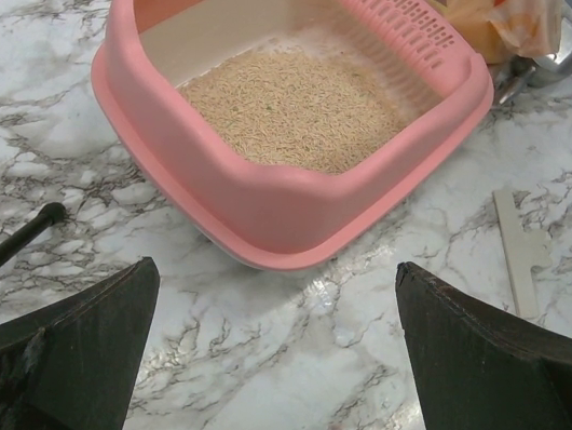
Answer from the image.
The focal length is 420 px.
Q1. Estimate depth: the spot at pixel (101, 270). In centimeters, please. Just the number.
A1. 38.5

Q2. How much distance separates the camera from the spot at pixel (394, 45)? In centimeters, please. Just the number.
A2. 45.6

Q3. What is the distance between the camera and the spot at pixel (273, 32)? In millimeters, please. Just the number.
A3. 522

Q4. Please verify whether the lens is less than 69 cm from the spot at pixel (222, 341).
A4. Yes

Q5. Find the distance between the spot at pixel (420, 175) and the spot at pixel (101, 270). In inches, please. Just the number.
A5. 11.9

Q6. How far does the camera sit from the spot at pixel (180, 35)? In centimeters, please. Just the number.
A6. 42.5

